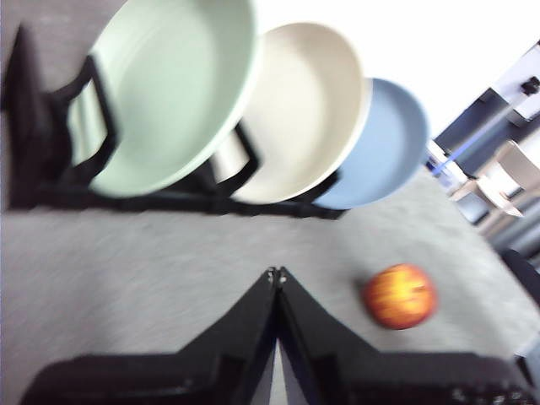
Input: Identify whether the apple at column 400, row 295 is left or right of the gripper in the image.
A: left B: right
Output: B
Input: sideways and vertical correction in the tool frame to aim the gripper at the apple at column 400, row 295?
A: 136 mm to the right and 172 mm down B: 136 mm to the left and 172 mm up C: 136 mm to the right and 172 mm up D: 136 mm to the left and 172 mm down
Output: A
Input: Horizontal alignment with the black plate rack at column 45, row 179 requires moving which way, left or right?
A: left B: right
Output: A
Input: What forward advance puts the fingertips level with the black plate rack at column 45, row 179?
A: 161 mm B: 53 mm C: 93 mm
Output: A
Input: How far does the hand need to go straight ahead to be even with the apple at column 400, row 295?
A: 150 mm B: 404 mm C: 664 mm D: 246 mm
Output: D
